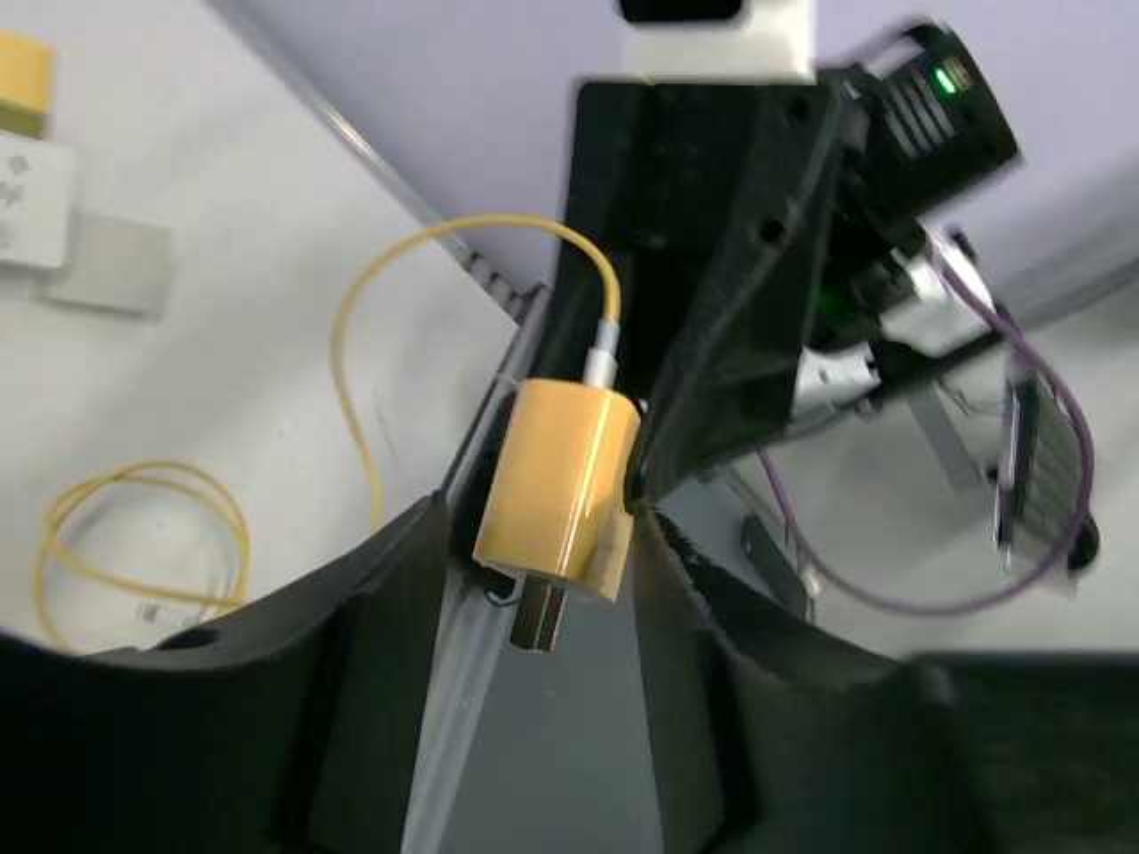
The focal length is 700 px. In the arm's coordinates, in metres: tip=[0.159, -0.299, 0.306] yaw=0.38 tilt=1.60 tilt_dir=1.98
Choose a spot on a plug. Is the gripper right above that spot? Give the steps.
Plug: at (556, 516)
Spot straight below the gripper: (539, 514)
Gap right in the picture ≈ 0.001 m
Gap up in the picture ≈ -0.003 m
Picture right, in the arm's axes = (cos(yaw), sin(yaw)) = (cos(0.38), sin(0.38)) = (0.929, 0.371)
Picture up, in the arm's axes = (-sin(yaw), cos(yaw)) = (-0.371, 0.929)
Move = gap right × picture right + gap up × picture up = 0.001 × (0.929, 0.371) + (-0.003) × (-0.371, 0.929) = (0.002, -0.002) m
Goal = tip + move = (0.159, -0.299) + (0.002, -0.002) = (0.161, -0.301) m
Distance to move = √(0.002² + (-0.002)²) = 0.003 m
Lined up (within 0.02 m)? 0.003 < 0.02, so yes
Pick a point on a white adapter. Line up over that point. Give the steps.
White adapter: at (38, 169)
Spot straight below the gripper: (539, 514)
Gap right in the picture ≈ -0.151 m
Gap up in the picture ≈ 0.227 m
Picture right, in the arm's axes = (cos(yaw), sin(yaw)) = (cos(0.38), sin(0.38)) = (0.929, 0.371)
Picture up, in the arm's axes = (-sin(yaw), cos(yaw)) = (-0.371, 0.929)
Move = gap right × picture right + gap up × picture up = -0.151 × (0.929, 0.371) + 0.227 × (-0.371, 0.929) = (-0.224, 0.155) m
Goal = tip + move = (0.159, -0.299) + (-0.224, 0.155) = (-0.065, -0.144) m
Distance to move = √((-0.224)² + 0.155²) = 0.272 m
Lined up already (within 0.02 m)? 0.272 ≥ 0.02, so no
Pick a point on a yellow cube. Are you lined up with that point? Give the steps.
Yellow cube: at (38, 63)
Spot straight below the gripper: (539, 514)
Gap right in the picture ≈ -0.175 m
Gap up in the picture ≈ 0.265 m
Picture right, in the arm's axes = (cos(yaw), sin(yaw)) = (cos(0.38), sin(0.38)) = (0.929, 0.371)
Picture up, in the arm's axes = (-sin(yaw), cos(yaw)) = (-0.371, 0.929)
Move = gap right × picture right + gap up × picture up = -0.175 × (0.929, 0.371) + 0.265 × (-0.371, 0.929) = (-0.261, 0.181) m
Goal = tip + move = (0.159, -0.299) + (-0.261, 0.181) = (-0.102, -0.118) m
Distance to move = √((-0.261)² + 0.181²) = 0.318 m
Lined up (within 0.02 m)? 0.318 ≥ 0.02, so no
